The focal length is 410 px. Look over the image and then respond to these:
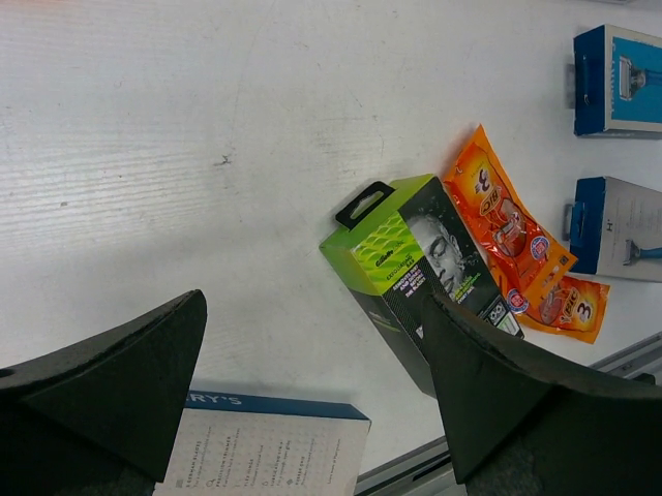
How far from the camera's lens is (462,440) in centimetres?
10.6

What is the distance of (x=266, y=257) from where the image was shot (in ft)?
1.036

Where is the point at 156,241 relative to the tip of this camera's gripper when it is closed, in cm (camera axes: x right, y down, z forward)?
(-11.4, -2.5, 13.1)

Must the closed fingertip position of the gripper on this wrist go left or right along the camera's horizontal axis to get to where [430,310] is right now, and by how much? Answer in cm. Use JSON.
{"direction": "right", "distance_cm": 4.0}

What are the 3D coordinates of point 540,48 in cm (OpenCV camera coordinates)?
(23.2, -22.4, 44.1)

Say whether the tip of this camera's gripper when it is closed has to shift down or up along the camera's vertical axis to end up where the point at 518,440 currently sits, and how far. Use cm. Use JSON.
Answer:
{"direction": "down", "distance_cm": 1.8}

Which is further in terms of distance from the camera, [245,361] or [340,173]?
[340,173]

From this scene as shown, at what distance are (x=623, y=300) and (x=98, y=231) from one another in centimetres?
61.0

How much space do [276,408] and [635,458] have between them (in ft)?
0.906

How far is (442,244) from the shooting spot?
1.057 feet

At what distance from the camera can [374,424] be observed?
1.210 ft

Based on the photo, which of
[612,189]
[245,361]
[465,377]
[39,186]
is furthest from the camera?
[612,189]

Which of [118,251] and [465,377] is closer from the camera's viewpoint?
[465,377]

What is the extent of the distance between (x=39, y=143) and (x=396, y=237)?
0.241 m

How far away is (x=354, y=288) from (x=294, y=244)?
61 mm

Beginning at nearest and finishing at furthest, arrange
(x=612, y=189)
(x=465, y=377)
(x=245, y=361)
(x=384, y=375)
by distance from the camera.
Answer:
1. (x=465, y=377)
2. (x=245, y=361)
3. (x=384, y=375)
4. (x=612, y=189)

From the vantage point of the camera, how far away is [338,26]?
0.333 metres

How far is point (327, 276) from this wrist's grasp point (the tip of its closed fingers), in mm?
190

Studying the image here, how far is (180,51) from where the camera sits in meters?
0.280

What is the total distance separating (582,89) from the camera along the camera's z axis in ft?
1.502

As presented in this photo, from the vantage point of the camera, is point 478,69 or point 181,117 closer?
point 181,117

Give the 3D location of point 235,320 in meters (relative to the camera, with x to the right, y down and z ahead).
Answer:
(-0.071, 0.052, 0.308)

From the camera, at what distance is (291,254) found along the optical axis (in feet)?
1.065

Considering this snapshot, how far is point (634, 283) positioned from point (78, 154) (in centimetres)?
65.1

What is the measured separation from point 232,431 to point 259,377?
0.164ft

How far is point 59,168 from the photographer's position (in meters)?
0.253

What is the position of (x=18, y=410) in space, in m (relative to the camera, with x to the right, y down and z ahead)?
(-0.046, 0.024, 0.060)
